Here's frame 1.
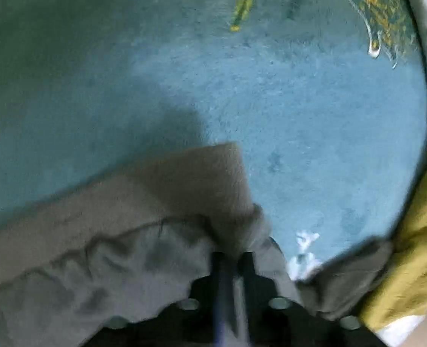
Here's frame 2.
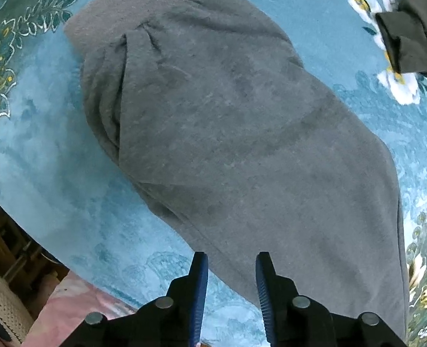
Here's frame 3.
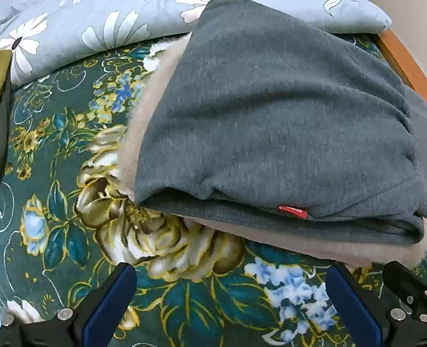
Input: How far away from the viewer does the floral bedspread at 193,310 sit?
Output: 0.210 m
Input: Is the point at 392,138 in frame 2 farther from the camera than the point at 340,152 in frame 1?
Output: Yes
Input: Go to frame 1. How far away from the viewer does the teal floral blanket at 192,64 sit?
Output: 0.122 m
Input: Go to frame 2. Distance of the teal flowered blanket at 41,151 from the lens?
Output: 0.200 m
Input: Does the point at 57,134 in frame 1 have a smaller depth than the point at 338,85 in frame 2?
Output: Yes
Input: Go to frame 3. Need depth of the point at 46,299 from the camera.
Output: 0.210 m
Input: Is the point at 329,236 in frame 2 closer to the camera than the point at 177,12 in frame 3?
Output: Yes
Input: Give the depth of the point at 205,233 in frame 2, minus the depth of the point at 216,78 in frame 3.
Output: 0.048 m
